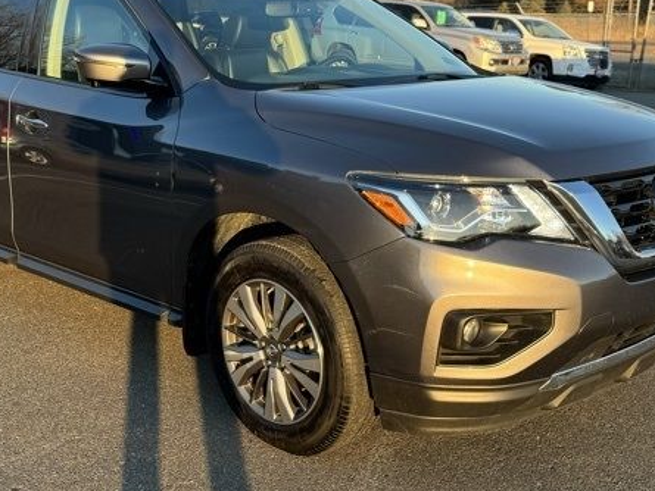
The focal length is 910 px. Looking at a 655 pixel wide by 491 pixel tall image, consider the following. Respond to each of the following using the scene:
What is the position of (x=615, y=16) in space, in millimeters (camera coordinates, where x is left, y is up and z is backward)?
(-12330, 9787, -39027)

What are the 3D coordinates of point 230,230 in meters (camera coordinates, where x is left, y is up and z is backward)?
(0.37, 0.06, -3.51)

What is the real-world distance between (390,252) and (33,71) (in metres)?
2.28

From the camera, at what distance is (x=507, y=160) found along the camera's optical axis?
290 cm

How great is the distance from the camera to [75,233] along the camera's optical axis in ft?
13.3

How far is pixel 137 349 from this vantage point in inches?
175

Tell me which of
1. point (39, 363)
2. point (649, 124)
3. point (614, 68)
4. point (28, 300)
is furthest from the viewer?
point (614, 68)

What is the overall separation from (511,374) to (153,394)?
1.69 meters

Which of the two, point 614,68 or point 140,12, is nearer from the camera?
point 140,12

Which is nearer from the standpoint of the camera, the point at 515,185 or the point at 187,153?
the point at 515,185

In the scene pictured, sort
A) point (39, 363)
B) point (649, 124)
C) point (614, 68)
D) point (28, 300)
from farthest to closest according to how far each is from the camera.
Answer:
1. point (614, 68)
2. point (28, 300)
3. point (39, 363)
4. point (649, 124)

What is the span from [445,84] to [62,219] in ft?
5.91

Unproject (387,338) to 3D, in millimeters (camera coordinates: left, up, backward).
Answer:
(-194, -300, -2952)

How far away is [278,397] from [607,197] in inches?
53.5

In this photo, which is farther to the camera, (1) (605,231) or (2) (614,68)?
(2) (614,68)

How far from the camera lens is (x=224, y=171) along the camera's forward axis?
3.35 meters

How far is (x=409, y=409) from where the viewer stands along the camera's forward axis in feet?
9.85

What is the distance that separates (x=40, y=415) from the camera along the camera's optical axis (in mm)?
3750

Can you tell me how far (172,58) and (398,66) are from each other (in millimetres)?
1101

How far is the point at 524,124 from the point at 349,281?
0.84m

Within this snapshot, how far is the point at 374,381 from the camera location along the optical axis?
3054 mm

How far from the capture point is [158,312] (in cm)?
382

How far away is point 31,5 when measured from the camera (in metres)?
4.41
